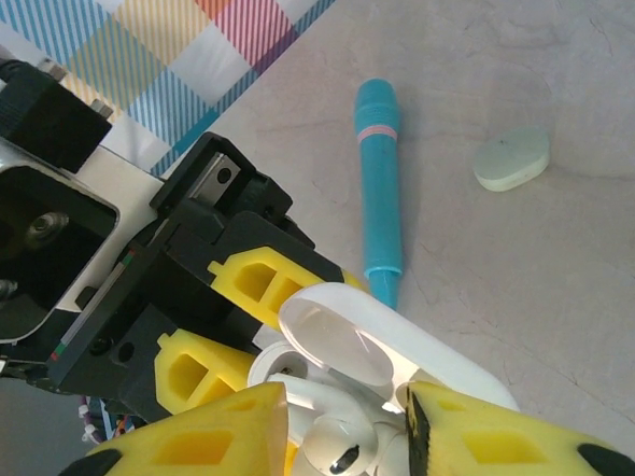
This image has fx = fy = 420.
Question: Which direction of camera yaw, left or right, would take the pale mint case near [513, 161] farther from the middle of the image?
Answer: Left.

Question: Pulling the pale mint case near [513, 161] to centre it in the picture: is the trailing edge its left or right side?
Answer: Right.

